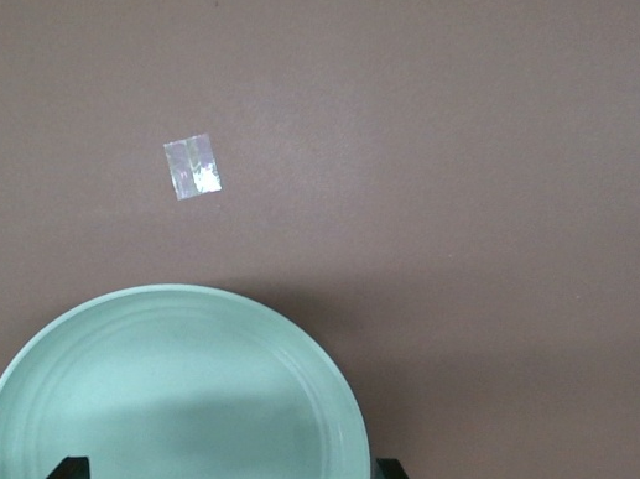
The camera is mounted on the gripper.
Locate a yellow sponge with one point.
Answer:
This photo doesn't show any yellow sponge.
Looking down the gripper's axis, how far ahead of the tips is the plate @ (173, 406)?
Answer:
3.7 inches or so.
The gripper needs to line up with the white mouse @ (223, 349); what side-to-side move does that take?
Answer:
I can't spot any white mouse.
